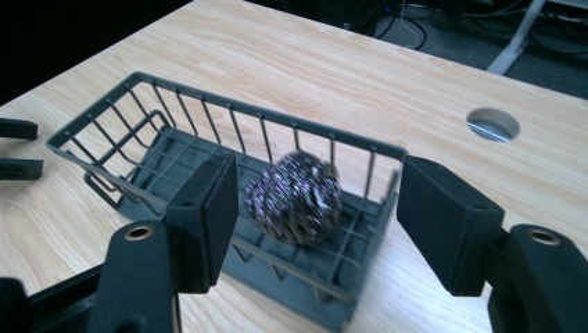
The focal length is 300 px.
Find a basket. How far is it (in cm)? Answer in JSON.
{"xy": [162, 139], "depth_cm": 28.4}
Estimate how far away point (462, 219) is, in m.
0.070
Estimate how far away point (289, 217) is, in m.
0.172
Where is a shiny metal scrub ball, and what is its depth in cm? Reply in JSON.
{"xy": [293, 194], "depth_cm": 17.3}
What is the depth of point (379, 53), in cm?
41.2
